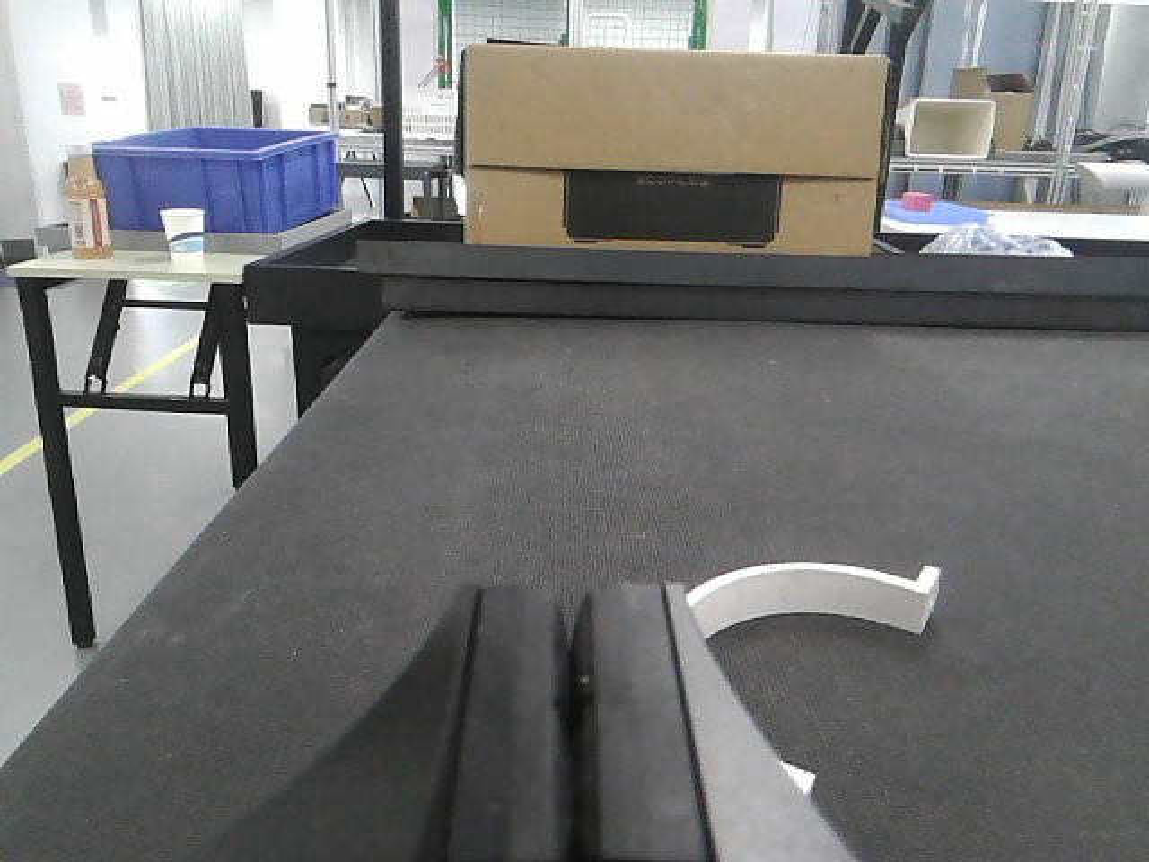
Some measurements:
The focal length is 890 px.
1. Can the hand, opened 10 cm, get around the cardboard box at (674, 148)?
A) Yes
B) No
B) No
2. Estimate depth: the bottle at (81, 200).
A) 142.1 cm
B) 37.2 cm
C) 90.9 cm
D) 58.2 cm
A) 142.1 cm
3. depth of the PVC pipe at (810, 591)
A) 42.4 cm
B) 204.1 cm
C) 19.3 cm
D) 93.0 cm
A) 42.4 cm
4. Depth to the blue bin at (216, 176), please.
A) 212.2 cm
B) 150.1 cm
B) 150.1 cm
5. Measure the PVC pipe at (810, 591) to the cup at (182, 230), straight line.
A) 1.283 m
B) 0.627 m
A) 1.283 m
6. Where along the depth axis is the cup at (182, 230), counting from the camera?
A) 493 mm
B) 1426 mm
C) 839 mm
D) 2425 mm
B) 1426 mm
